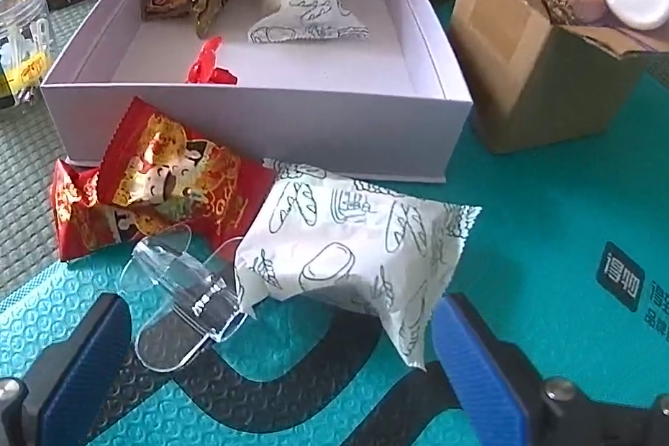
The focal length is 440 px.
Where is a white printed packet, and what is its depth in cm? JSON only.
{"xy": [355, 245], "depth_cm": 17.1}
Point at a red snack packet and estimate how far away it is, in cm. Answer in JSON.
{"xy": [159, 167], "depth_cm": 19.8}
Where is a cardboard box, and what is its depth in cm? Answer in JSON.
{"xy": [542, 80], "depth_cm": 21.8}
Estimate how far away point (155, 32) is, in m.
0.33
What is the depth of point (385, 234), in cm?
17.4
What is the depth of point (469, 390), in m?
0.09
